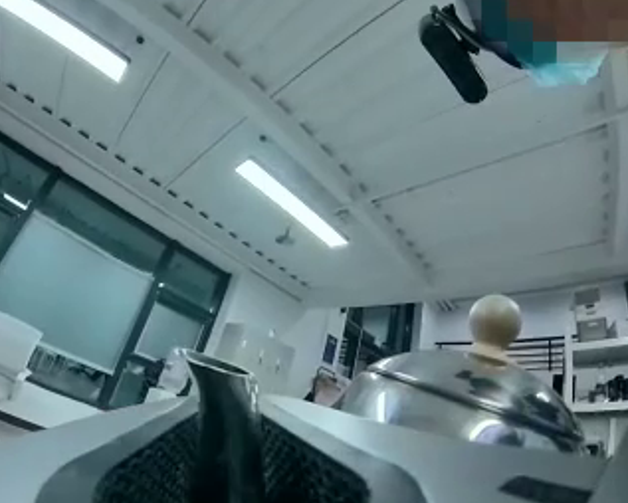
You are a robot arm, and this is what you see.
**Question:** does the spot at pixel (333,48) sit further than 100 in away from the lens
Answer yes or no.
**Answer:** no

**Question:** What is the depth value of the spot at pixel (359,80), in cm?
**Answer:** 175.8 cm from the camera.

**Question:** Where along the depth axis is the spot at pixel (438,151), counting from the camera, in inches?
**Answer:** The depth is 83.1 in.

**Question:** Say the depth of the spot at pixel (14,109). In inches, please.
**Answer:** It's roughly 73.4 in from the lens.

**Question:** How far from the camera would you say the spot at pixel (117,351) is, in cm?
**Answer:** That's 272.1 cm.

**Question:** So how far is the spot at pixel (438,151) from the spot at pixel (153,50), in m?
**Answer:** Roughly 2.102 m.

